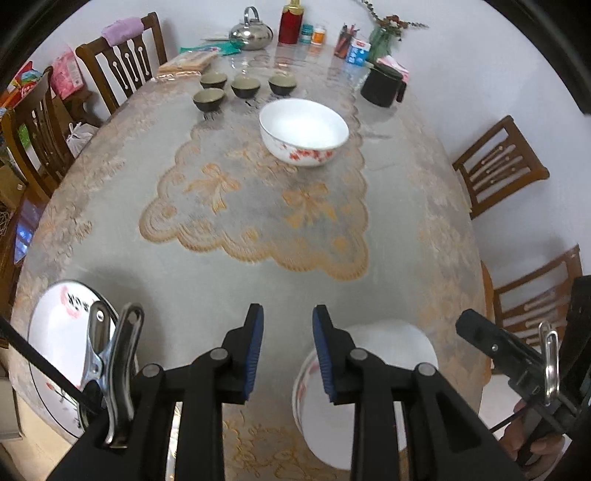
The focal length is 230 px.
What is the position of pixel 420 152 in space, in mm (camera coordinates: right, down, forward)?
(300, -225, 405)

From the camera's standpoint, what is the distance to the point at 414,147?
1.340 feet

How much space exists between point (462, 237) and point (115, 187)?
0.599 meters

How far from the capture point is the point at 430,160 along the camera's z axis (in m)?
0.401

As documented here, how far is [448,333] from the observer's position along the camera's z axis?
0.252 m

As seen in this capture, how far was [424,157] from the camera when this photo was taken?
401 mm

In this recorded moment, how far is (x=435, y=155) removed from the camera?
1.370 feet

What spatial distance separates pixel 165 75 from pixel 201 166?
15.54 inches

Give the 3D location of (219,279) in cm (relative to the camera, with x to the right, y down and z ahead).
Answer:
(-7.3, 2.9, 24.0)

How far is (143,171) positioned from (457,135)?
1424 mm

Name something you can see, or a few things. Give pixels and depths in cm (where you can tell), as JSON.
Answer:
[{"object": "plate", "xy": [62, 333]}, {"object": "table", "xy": [424, 207], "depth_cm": 33.5}]

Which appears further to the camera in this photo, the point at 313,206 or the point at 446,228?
the point at 446,228

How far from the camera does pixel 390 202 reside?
0.323 meters

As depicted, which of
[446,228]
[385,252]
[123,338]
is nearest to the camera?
[123,338]

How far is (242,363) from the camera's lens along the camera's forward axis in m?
0.073

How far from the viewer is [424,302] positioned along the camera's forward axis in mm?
266

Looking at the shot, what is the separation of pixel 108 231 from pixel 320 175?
1.035 feet

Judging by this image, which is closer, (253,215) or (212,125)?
(253,215)
